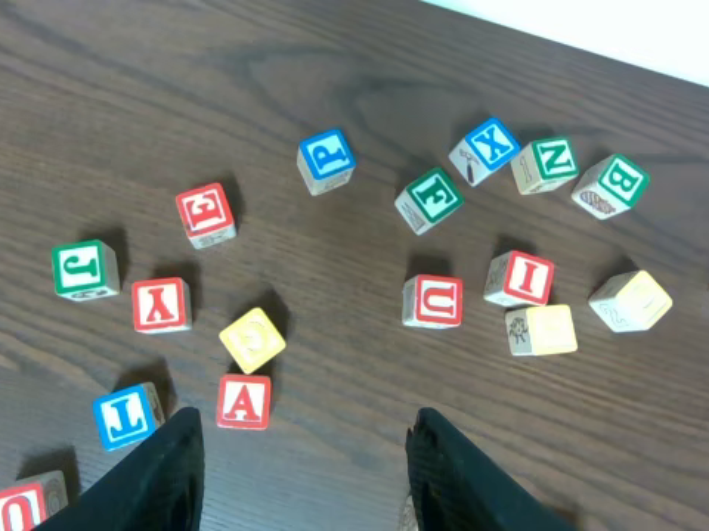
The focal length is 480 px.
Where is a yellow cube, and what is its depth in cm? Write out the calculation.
Pixel: (251, 338)
Edges: (238, 320), (266, 360)
Span in pixels = sqrt((266 - 238)**2 + (360 - 320)**2) = 49 px
Physical span ~ 2.9 cm
Distance from the camera = focal length * physical span / span in pixels = 480 * 2.9 / 49 = 28.4 cm
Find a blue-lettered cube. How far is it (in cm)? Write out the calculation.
Pixel: (324, 155)
Edges: (314, 136), (336, 186)
Span in pixels = sqrt((336 - 314)**2 + (186 - 136)**2) = 55 px
Physical span ~ 3.6 cm
Distance from the camera = focal length * physical span / span in pixels = 480 * 3.6 / 55 = 31.4 cm
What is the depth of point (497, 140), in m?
0.326
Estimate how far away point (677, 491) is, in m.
0.319
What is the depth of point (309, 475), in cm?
30.4
